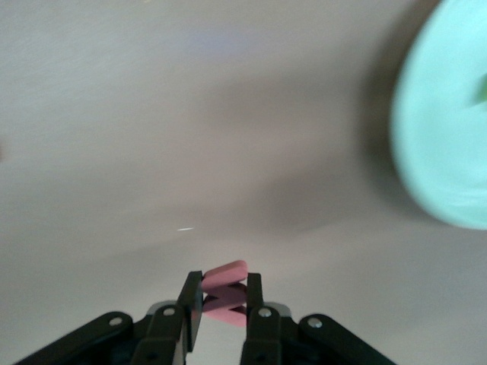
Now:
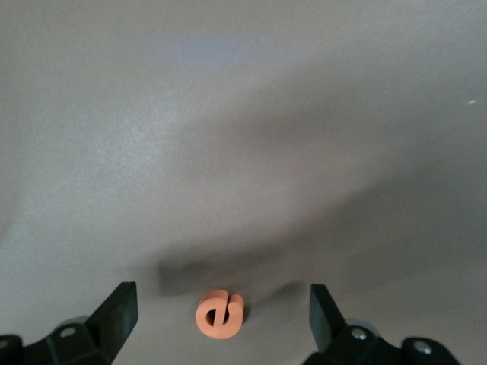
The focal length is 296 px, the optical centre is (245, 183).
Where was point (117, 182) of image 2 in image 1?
out of view
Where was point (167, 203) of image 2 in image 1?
out of view
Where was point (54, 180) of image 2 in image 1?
out of view
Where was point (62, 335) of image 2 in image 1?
on the gripper
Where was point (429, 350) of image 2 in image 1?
on the gripper
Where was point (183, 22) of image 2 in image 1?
out of view
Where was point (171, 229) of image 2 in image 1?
out of view
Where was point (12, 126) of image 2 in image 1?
out of view
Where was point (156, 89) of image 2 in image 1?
out of view
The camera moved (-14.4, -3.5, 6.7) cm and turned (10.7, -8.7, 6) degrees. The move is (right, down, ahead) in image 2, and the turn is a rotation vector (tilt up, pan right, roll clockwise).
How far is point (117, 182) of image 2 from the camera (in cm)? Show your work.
In image 1: out of view, so can't triangulate
Depth by eye ~ 15.5 cm
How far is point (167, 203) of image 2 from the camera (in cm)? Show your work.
In image 1: out of view, so can't triangulate
Depth by eye ~ 15.6 cm
